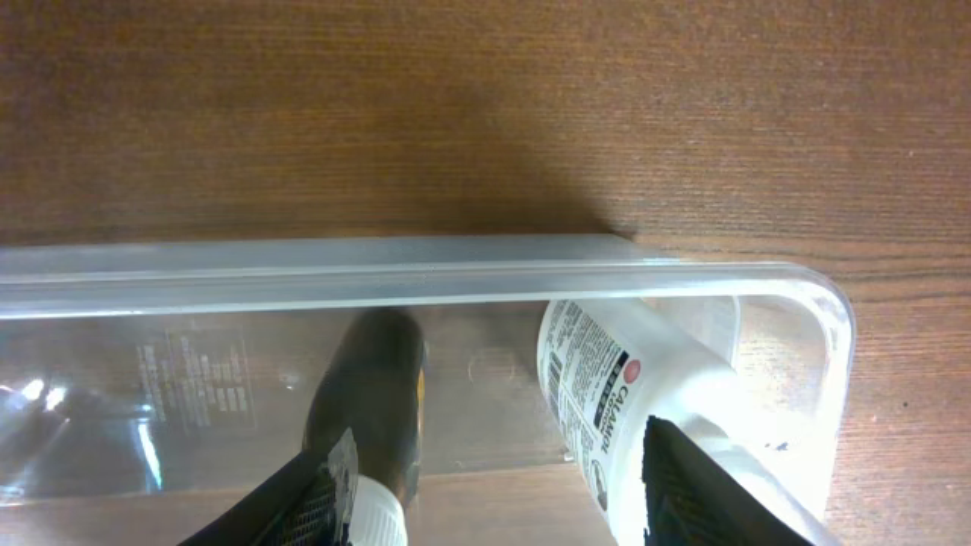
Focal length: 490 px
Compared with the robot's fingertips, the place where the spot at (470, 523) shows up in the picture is lower.
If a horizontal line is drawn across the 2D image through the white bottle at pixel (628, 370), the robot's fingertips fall below it.
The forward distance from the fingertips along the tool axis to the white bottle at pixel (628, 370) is 4 cm.
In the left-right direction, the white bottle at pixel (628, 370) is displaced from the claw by 4 cm right.
